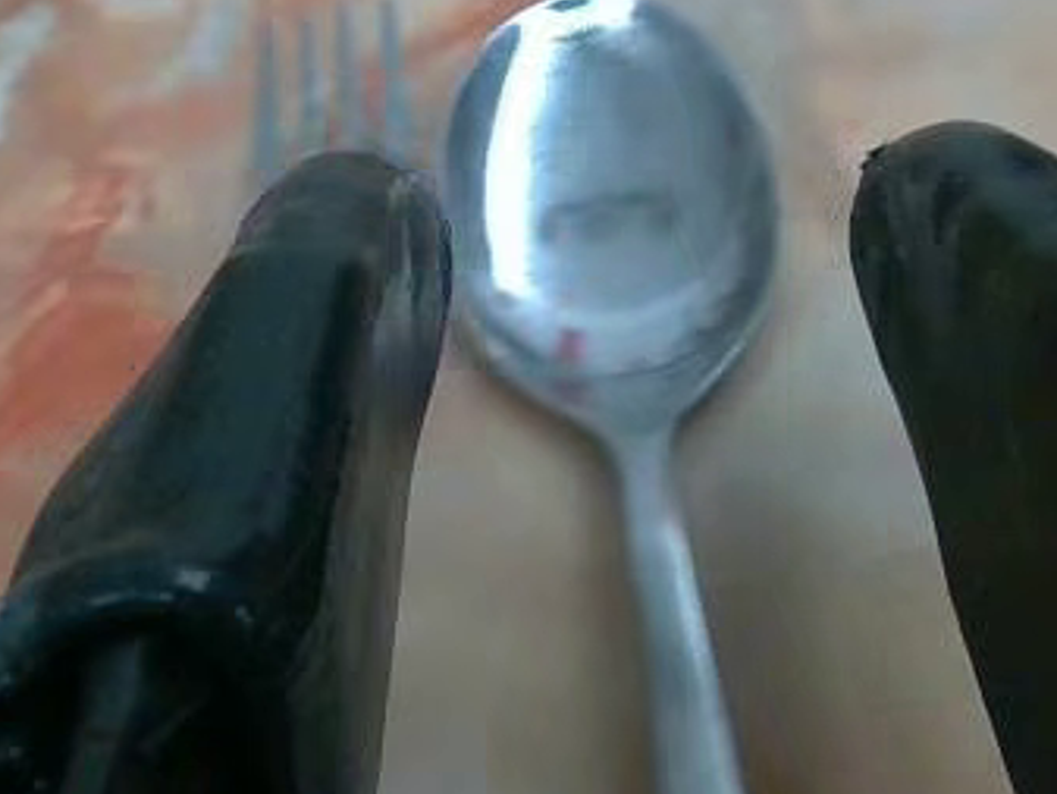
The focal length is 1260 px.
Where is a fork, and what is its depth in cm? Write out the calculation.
Pixel: (337, 108)
Edges: (254, 102), (403, 81)
Size in pixels = √((403 − 254)² + (102 − 81)²) = 150 px
True size ≈ 2.3 cm
Distance from the camera = focal length × true size ÷ size in pixels = 1260 × 2.3 ÷ 150 = 19.3 cm
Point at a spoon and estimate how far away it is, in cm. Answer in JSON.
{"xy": [606, 164], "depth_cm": 13.7}
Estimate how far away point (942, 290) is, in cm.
8.9
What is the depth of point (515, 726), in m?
0.117
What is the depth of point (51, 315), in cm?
17.1
